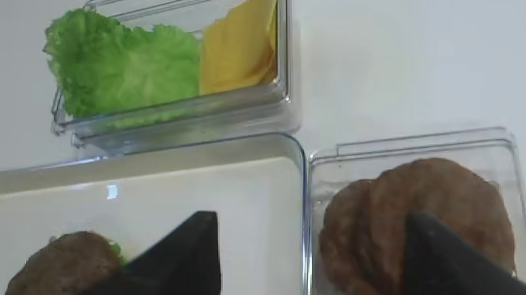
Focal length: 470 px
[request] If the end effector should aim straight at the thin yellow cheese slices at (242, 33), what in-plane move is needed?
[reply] left: 57 millimeters, up: 12 millimeters
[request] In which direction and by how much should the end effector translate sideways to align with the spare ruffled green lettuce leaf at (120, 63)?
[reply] left: 172 millimeters
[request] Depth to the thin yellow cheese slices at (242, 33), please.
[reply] 402 millimeters
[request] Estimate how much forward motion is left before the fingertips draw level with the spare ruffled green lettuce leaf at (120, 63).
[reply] 327 millimeters
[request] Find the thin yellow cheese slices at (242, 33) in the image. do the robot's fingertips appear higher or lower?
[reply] lower
